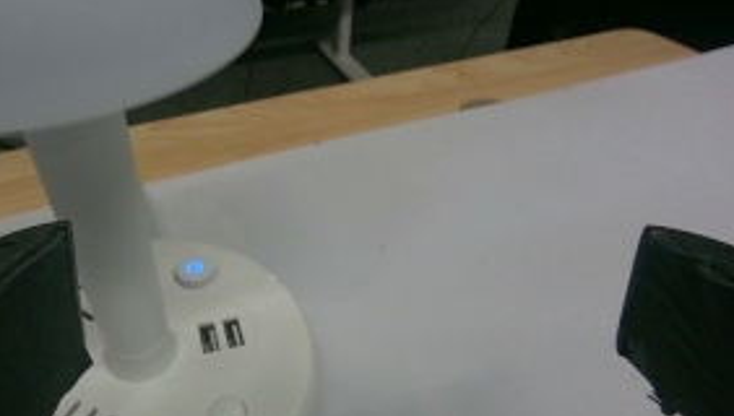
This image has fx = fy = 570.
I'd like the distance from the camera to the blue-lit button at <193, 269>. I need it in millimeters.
211 mm
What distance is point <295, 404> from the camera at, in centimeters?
17.6 cm
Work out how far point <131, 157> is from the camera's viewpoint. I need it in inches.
5.3 in
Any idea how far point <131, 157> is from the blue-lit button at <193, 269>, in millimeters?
84 mm
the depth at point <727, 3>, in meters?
0.961 m
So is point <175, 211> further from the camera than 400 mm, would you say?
no
